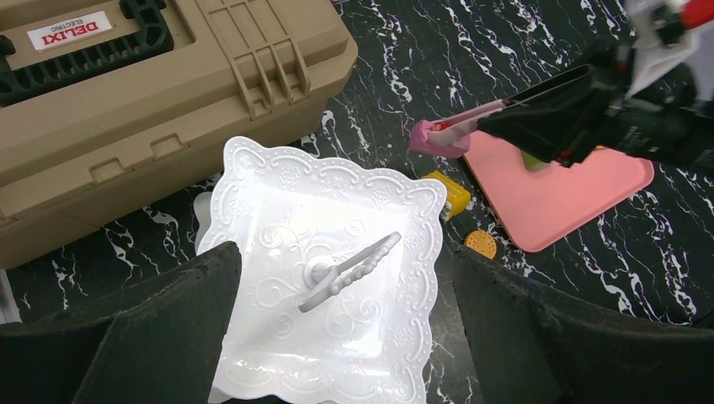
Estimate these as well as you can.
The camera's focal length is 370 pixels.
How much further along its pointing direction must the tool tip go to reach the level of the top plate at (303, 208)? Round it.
0.06 m

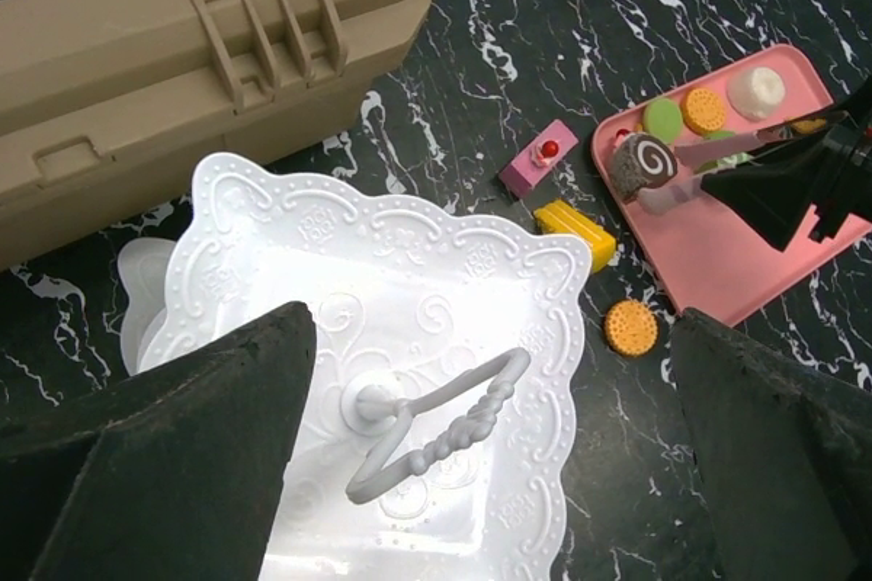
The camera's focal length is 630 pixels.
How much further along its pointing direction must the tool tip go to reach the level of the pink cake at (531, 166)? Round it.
0.29 m

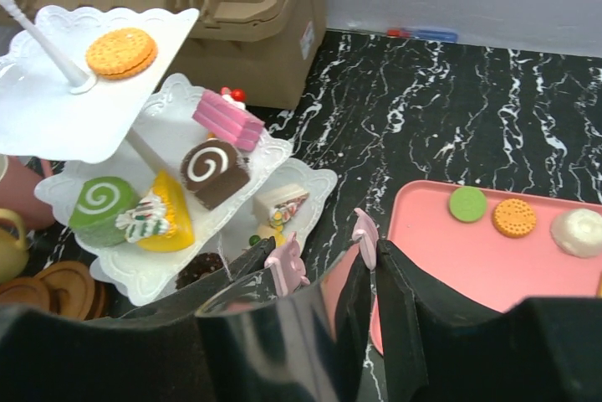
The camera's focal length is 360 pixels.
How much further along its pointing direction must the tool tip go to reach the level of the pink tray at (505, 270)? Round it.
0.12 m

